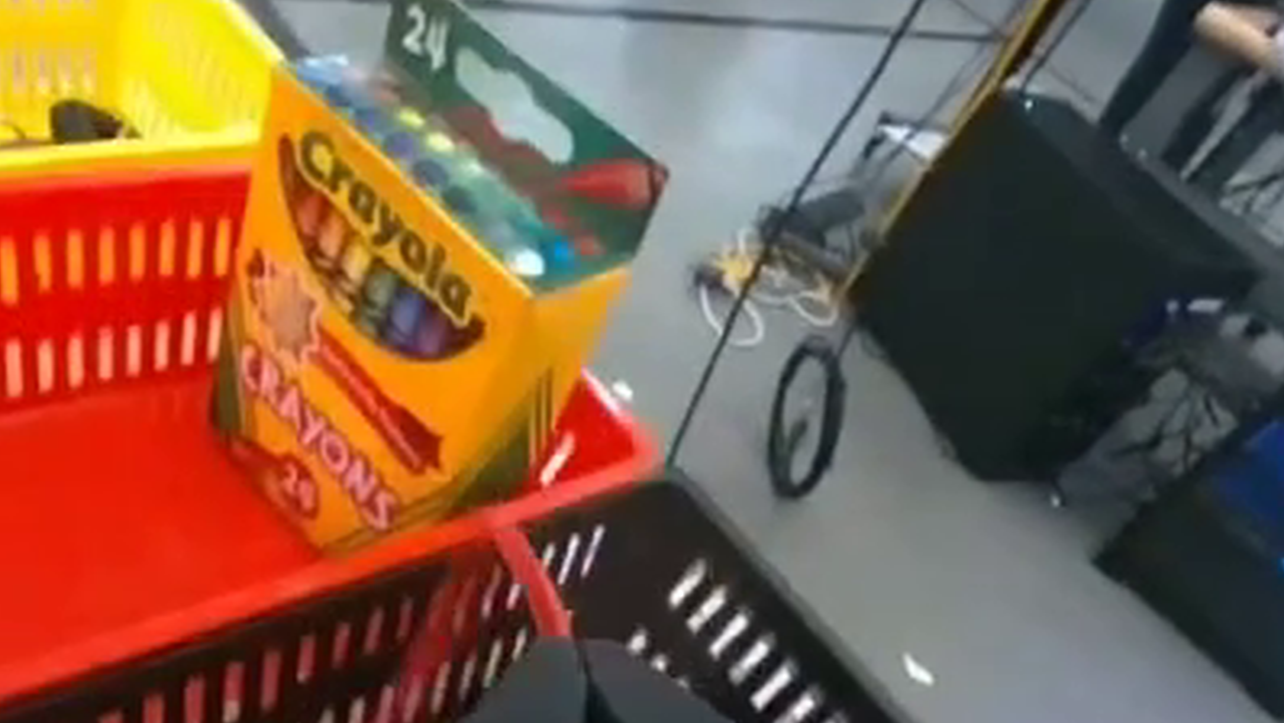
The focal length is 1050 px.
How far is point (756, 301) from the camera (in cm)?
239.1
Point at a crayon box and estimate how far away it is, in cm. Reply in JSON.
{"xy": [450, 208], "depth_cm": 17.9}
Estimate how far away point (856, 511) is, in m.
1.989
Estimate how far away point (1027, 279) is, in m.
2.052
